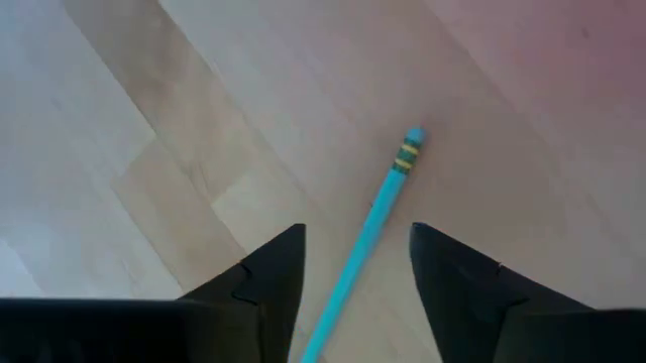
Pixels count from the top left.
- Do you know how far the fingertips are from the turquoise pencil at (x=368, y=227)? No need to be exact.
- That's about 4 centimeters.
